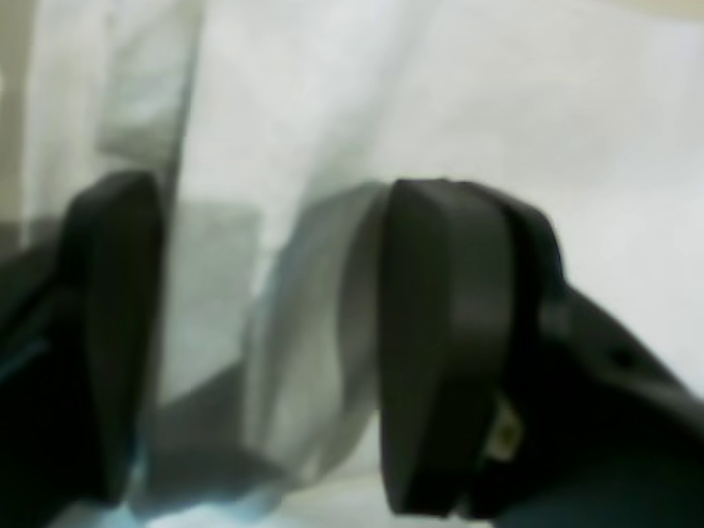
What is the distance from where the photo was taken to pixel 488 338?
8.7 cm

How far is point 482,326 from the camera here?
0.087m

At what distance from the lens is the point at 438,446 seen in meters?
0.092

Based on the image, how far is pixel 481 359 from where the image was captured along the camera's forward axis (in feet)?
0.287
